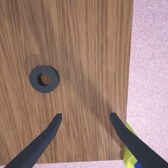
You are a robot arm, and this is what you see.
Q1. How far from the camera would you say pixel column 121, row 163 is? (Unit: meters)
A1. I'd say 1.458m.

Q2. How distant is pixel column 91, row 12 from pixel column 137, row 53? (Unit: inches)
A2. 44.5in

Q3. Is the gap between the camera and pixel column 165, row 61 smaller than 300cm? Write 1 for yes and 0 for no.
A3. 1

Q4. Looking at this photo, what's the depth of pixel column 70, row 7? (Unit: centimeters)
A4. Roughly 18.4cm from the viewpoint.

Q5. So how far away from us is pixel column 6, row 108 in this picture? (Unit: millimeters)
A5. Estimated at 233mm.

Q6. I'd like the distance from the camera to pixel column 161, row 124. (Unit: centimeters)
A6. The depth is 130.0cm.

